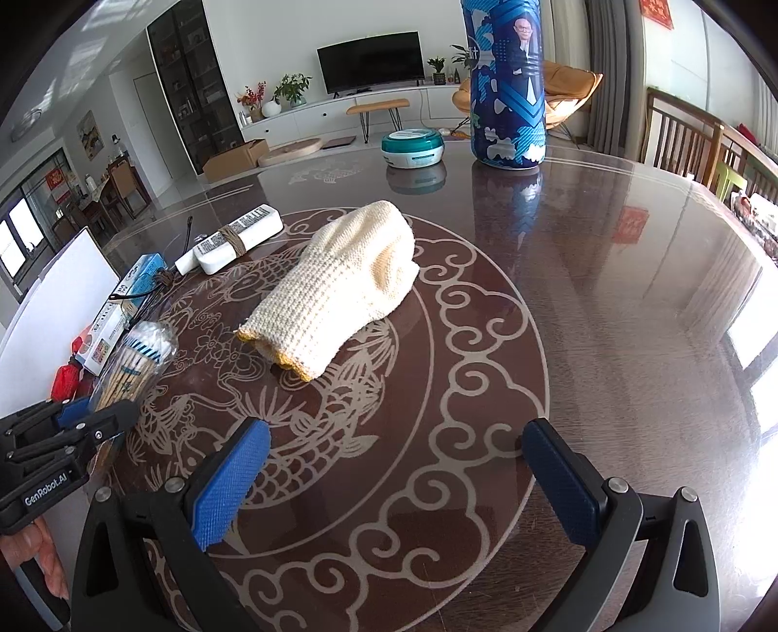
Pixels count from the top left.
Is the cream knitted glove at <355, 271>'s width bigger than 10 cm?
no
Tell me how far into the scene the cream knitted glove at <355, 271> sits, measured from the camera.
14.1 cm
